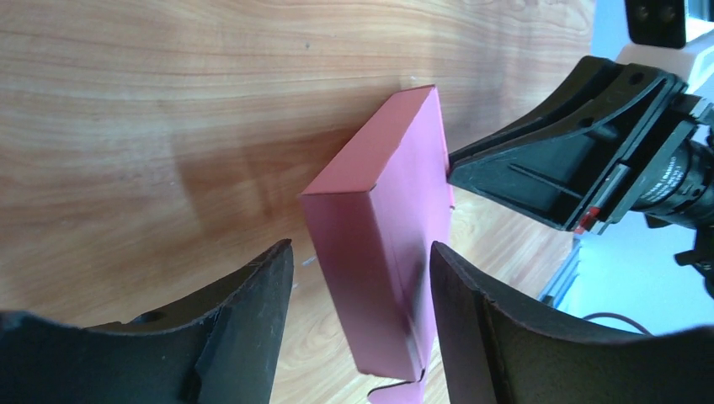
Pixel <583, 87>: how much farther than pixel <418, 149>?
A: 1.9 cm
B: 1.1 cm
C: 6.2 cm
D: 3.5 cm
C
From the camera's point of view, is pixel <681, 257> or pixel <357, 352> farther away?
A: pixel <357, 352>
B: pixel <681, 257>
B
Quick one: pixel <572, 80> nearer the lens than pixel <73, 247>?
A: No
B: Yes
A
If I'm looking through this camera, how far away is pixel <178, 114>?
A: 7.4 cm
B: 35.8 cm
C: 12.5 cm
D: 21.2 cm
C
